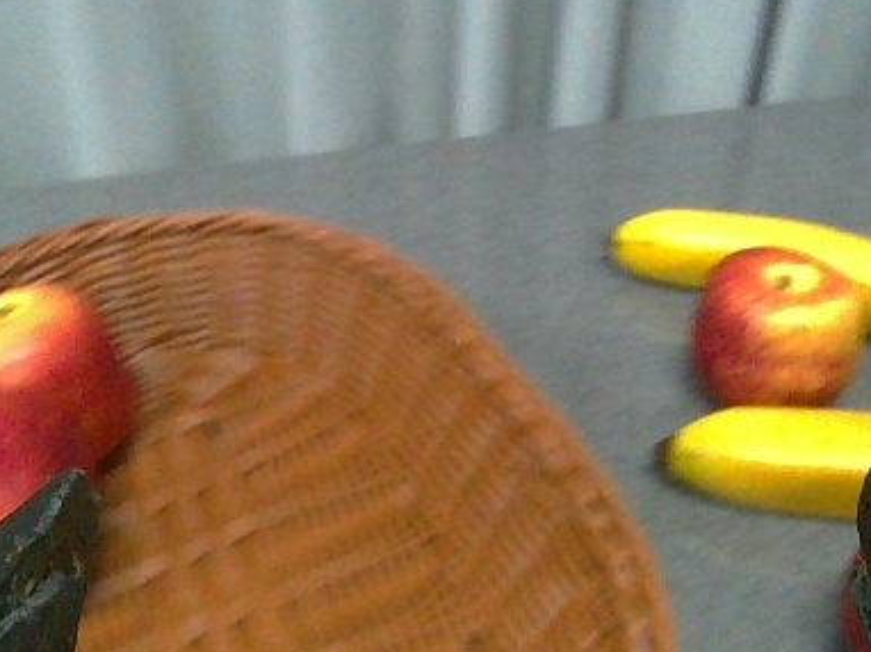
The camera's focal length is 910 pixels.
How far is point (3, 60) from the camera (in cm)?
58.1
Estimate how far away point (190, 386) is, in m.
0.387
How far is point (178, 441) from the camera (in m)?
0.364
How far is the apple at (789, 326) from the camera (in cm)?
35.2
